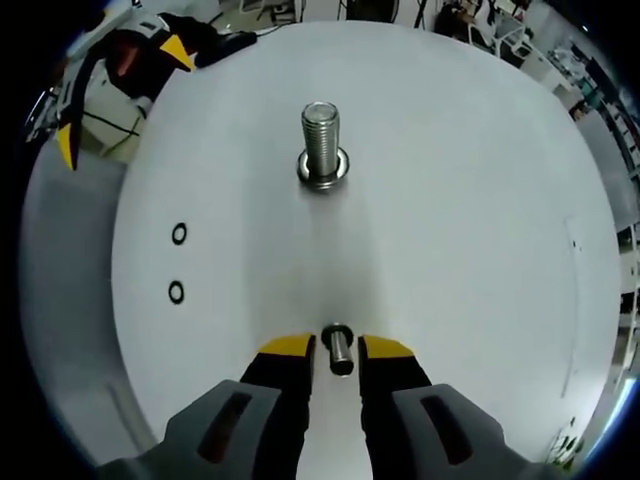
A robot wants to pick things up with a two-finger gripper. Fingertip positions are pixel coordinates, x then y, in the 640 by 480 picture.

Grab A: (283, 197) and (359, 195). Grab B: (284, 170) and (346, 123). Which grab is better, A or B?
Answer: B

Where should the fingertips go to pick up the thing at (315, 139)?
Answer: [[288, 147], [356, 146]]

